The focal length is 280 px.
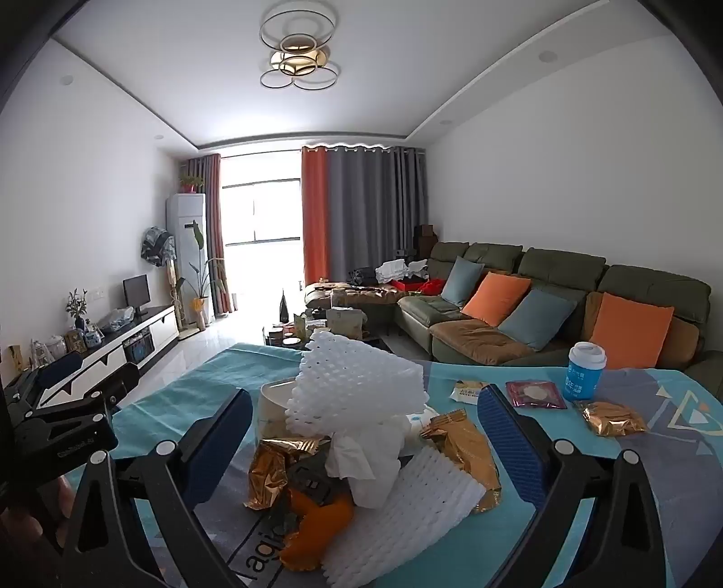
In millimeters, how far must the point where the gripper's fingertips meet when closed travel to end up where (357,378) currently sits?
74

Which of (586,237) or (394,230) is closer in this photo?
(586,237)

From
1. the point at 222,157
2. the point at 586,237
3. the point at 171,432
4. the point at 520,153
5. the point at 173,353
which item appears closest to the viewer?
the point at 171,432

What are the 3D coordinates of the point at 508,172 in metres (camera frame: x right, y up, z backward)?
(1.296, 1.279, -2.026)

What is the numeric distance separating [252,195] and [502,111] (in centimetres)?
339.8

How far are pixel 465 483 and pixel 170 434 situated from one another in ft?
1.040

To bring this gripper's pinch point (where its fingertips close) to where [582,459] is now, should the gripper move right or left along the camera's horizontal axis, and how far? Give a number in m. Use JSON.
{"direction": "right", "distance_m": 0.058}

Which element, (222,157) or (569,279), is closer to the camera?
(569,279)

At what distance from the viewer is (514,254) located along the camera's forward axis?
196.8 centimetres

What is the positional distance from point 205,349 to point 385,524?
9.422 ft

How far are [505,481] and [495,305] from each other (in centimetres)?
180.8

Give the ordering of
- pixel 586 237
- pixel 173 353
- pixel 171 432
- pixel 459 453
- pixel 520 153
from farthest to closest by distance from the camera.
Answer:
1. pixel 173 353
2. pixel 520 153
3. pixel 586 237
4. pixel 171 432
5. pixel 459 453

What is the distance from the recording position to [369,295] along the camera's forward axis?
8.375ft

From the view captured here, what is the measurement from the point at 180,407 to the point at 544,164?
8.005 ft

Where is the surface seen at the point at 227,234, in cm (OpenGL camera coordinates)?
(-202.0, 117.7, -366.6)

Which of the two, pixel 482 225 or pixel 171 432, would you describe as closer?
pixel 171 432

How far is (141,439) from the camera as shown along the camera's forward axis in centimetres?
23.0

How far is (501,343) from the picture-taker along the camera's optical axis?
148.0 cm

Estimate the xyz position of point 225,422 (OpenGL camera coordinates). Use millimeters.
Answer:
(-45, -35, -78)

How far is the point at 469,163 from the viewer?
2597 millimetres

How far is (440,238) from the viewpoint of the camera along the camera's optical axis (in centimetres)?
350.9

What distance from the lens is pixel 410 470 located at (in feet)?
0.556

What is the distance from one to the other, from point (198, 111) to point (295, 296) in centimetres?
288.8

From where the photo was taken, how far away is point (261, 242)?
12.495ft

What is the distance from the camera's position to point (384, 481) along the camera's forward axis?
0.161 m

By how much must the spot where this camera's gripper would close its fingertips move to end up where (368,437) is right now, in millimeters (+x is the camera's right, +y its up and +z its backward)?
(2, -52, -57)

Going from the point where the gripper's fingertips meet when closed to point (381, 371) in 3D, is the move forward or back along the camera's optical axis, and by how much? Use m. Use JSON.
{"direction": "forward", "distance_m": 0.080}
